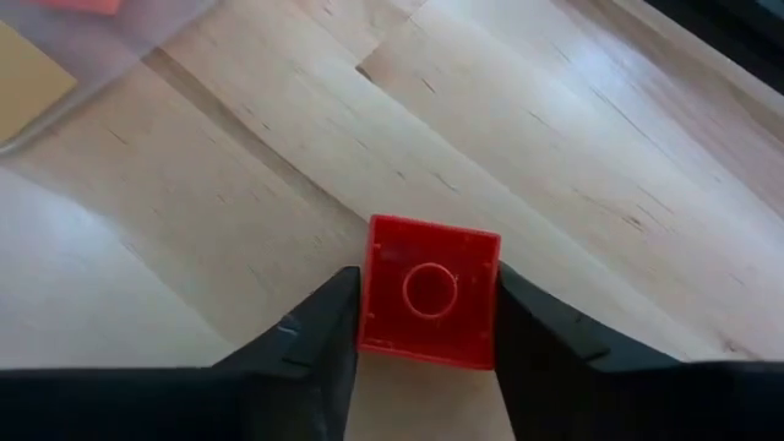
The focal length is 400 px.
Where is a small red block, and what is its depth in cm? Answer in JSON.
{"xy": [431, 262], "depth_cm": 10.1}
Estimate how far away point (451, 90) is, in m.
0.14
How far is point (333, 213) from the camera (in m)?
0.12
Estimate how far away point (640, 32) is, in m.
0.15
